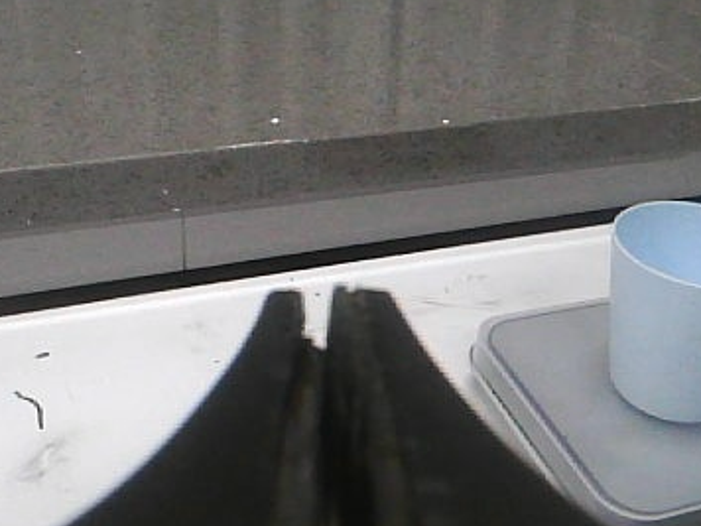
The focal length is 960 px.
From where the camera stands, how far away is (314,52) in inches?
28.50

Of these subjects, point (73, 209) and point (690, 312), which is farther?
point (73, 209)

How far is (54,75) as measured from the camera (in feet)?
2.175

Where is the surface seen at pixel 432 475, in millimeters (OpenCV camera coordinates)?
(7, 17, 81)

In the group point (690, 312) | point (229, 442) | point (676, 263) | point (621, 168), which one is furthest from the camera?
point (621, 168)

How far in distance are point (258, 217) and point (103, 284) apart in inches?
4.19

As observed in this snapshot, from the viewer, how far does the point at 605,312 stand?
542 mm

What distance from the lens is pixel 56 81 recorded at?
65.2cm

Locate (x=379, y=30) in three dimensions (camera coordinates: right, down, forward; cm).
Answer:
(2.4, -18.9, 77.1)

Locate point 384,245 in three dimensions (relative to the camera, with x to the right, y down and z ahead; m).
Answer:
(0.023, -0.012, 0.660)

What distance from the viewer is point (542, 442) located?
18.40 inches

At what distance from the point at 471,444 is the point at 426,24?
0.738 meters

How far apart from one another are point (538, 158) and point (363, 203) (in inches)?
4.89

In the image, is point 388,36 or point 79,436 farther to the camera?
point 388,36

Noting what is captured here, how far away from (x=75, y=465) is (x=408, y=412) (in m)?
0.425

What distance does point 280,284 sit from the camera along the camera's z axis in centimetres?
62.1

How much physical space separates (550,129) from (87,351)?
325 millimetres

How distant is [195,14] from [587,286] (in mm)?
393

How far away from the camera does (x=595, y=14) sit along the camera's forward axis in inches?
32.64

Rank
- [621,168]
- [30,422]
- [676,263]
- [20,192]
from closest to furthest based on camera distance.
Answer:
[676,263]
[30,422]
[20,192]
[621,168]

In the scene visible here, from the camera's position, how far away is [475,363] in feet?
1.714

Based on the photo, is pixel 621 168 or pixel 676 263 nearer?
pixel 676 263

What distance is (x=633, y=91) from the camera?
2.211 feet
